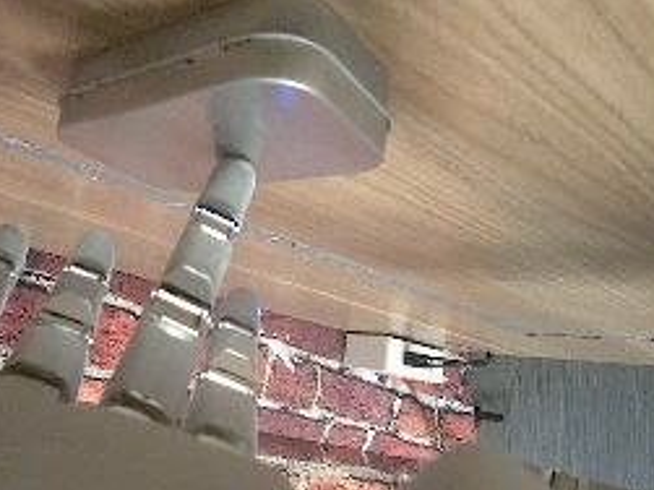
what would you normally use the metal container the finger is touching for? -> it's normally used for storing small things.
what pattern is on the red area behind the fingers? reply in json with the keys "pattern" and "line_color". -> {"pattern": "brick", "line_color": "white"}
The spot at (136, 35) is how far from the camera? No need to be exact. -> 15 cm
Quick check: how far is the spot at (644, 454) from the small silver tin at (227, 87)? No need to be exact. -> 187 cm
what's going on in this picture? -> a grey robotic hand is reaching one finger out to a silvery metal tin with rounded corners on a wooden surface, with a red brick pattern in the background.
